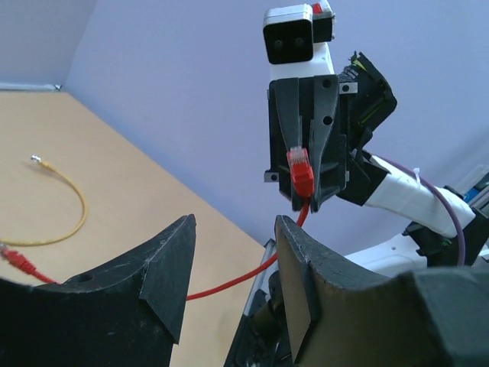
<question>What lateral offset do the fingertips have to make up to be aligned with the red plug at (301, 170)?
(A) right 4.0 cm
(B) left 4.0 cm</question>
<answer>A</answer>
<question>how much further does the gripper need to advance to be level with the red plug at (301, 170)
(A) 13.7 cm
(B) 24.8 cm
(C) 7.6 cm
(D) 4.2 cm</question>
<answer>D</answer>
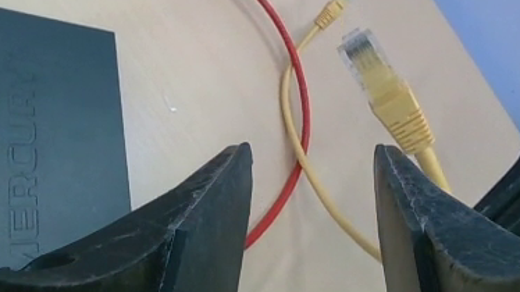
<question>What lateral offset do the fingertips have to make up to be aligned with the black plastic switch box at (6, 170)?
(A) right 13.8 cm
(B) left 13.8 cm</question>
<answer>B</answer>
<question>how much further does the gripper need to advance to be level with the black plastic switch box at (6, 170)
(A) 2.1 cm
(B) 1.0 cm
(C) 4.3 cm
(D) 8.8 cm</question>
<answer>C</answer>
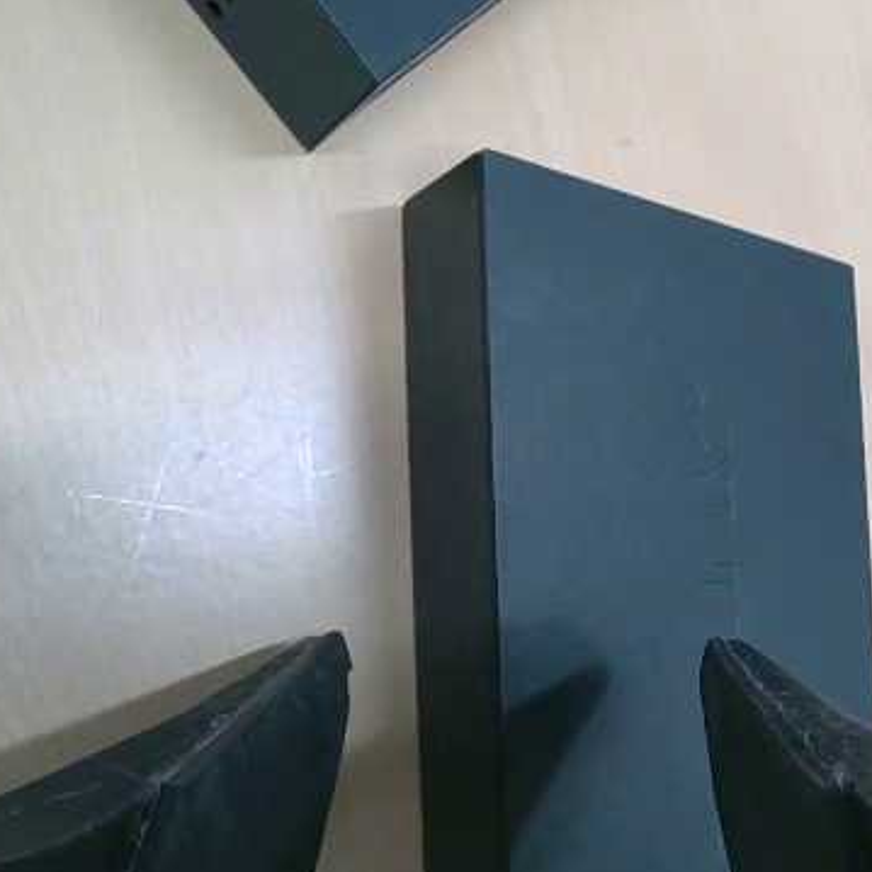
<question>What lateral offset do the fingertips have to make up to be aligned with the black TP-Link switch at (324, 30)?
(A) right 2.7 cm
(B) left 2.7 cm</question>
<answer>B</answer>
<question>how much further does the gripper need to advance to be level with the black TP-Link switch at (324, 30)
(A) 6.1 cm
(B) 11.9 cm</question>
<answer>A</answer>
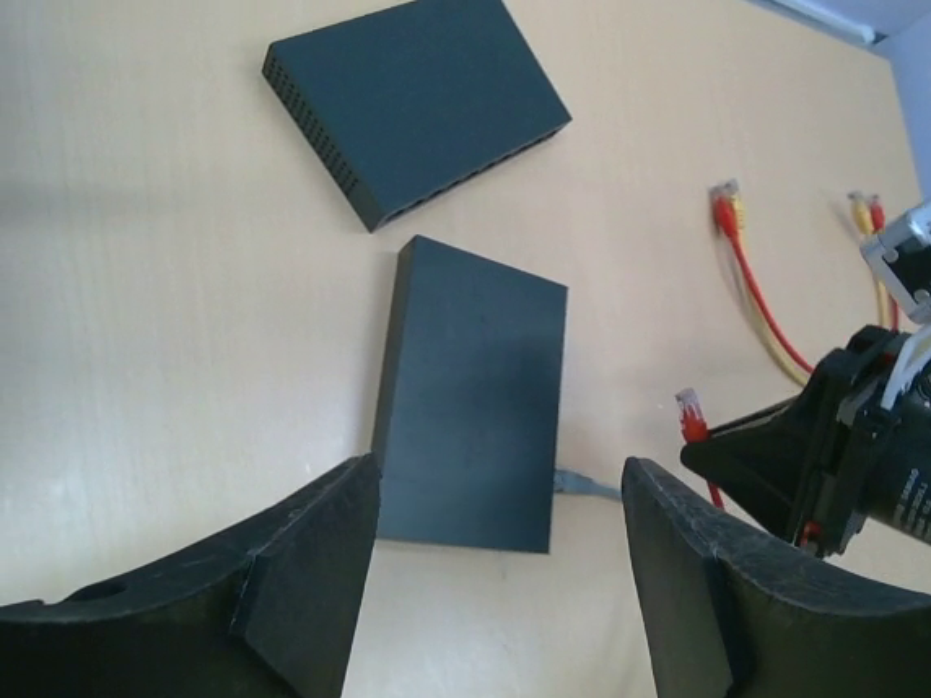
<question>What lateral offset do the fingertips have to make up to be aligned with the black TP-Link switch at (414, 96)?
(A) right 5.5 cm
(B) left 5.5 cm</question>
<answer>B</answer>
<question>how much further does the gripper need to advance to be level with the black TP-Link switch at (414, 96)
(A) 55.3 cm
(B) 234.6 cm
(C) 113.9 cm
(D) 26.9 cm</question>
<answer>D</answer>
